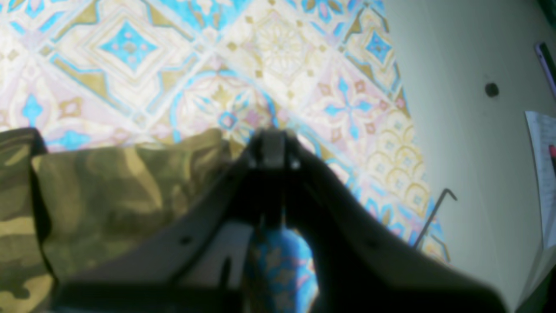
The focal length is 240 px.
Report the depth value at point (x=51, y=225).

around 0.131 meters

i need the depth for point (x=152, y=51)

around 0.175 meters

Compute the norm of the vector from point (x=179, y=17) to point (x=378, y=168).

around 0.218 meters

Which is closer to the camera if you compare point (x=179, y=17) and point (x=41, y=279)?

point (x=41, y=279)

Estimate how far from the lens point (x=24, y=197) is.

around 0.129 meters

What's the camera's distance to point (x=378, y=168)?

around 0.233 meters

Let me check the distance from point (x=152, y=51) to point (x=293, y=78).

around 0.114 meters

